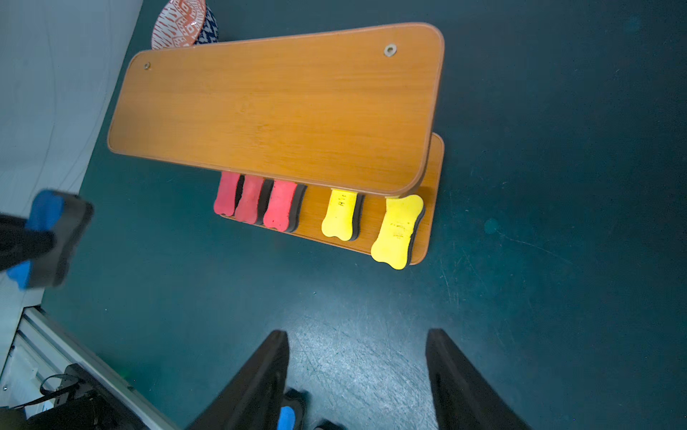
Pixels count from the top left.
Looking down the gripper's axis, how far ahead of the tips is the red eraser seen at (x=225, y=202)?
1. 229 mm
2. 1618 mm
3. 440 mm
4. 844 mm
1

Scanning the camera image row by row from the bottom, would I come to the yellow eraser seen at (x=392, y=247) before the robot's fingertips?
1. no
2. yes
1

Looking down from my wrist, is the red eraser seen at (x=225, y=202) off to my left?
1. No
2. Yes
2

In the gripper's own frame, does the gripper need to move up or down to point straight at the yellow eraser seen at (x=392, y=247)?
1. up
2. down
2

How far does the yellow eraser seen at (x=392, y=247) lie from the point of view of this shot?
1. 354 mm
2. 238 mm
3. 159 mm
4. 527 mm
2

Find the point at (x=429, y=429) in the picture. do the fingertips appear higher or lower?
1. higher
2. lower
1

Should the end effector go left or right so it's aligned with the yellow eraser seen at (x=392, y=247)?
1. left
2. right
2

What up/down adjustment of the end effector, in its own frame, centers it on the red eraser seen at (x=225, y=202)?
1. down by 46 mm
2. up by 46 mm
1

